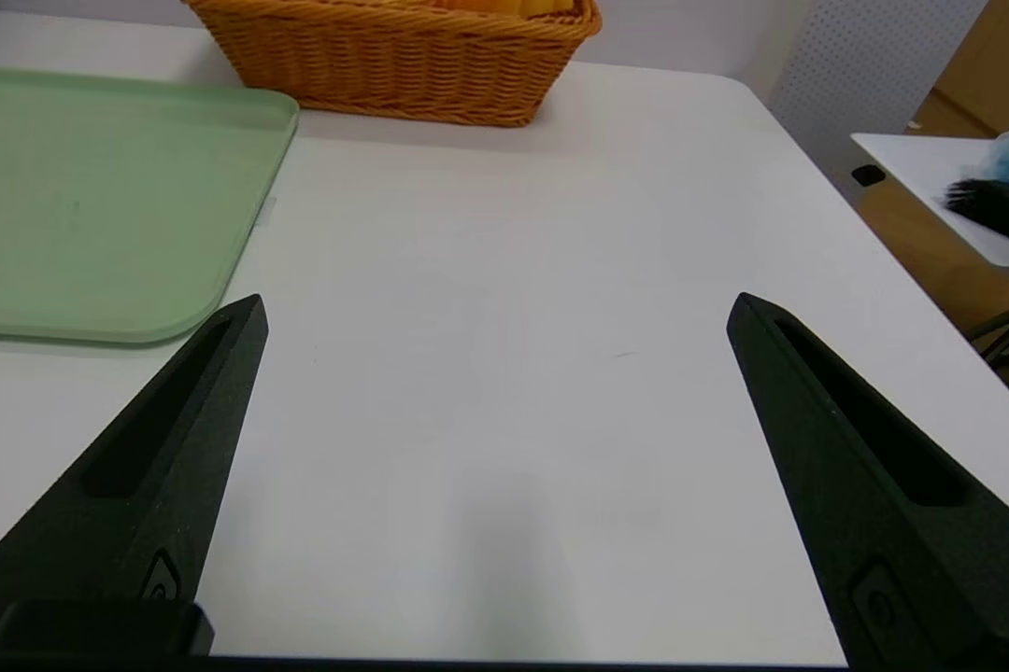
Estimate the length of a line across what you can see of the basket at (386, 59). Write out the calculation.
Actual size ≈ 23.8 cm
Edge pixels: (232, 63), (565, 63)
Size in pixels = 565 − 232 = 333 px
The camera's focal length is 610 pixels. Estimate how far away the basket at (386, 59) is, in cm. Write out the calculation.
Distance = focal length × actual size / size in pixels = 610 × 23.8 / 333 = 43.6 cm
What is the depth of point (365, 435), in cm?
25.3
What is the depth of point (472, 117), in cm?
46.7
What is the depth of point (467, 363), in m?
0.288
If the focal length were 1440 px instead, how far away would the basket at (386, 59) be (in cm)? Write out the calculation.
Distance = focal length × actual size / size in pixels = 1440 × 23.8 / 333 = 102.9 cm
